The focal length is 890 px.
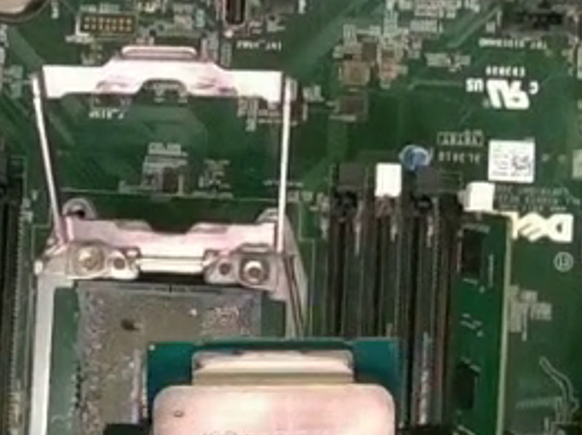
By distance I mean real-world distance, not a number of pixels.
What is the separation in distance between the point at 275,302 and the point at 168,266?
32mm

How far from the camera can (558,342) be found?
0.849 ft

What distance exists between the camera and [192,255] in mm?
244

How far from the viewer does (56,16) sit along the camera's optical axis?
9.67 inches

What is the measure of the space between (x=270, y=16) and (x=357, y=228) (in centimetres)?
6.5

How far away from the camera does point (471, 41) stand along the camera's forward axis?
253 mm

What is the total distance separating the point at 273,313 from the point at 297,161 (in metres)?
0.043

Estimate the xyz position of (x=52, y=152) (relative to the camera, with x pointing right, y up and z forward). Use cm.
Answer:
(-6.8, 1.8, 24.8)

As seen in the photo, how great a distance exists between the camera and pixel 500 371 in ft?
0.732

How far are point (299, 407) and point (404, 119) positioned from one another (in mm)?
114

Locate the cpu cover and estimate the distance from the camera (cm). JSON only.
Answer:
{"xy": [166, 83], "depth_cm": 24.4}

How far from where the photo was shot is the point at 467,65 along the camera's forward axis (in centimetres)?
25.3

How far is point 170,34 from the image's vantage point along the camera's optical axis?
24.8 centimetres

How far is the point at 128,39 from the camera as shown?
0.812 feet

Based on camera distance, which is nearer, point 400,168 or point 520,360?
point 400,168

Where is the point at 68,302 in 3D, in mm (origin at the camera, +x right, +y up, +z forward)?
(-63, -24, 248)
